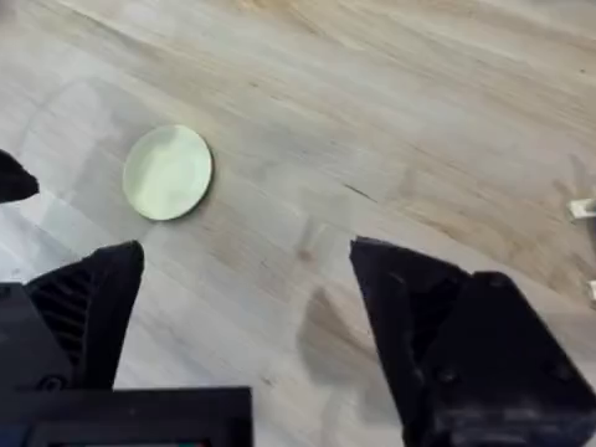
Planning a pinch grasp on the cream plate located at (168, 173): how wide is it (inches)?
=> approx. 4.5 inches
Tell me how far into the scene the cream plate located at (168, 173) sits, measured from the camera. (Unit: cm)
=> approx. 53.2 centimeters
